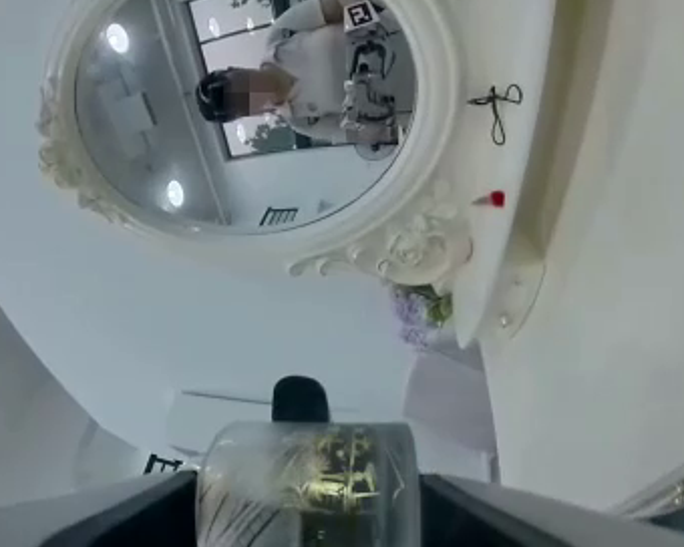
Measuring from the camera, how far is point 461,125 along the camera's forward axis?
0.387 meters

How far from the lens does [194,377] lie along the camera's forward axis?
1057 mm

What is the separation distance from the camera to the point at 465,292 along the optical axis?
49.6 cm

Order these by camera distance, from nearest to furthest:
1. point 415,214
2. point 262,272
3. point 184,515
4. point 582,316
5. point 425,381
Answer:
point 184,515 < point 582,316 < point 415,214 < point 262,272 < point 425,381

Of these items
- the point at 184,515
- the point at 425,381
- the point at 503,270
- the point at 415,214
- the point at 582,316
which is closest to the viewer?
the point at 184,515

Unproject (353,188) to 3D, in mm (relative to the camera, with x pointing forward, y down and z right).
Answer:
(509, -142, 19)

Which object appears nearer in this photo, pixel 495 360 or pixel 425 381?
pixel 495 360

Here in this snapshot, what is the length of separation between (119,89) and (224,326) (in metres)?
0.617

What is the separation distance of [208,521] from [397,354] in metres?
0.779

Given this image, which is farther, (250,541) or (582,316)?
(582,316)

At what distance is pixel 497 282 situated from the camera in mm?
404

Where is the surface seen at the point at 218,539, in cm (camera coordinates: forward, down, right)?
(7.2, 8.8, -4.0)

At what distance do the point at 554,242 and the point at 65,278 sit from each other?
1184 mm

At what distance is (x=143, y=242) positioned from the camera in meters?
0.539

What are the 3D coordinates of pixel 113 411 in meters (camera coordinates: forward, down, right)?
(1.645, 0.938, -1.626)

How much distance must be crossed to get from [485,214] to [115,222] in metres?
0.643

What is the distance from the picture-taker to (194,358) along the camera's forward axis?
953 millimetres

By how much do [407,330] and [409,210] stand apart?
247 mm

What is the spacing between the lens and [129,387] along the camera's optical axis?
125.0cm

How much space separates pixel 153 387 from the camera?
119.5 centimetres

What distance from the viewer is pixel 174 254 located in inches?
21.75

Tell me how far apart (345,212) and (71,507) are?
49.3 centimetres

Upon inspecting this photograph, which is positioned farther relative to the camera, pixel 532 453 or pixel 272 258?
pixel 272 258
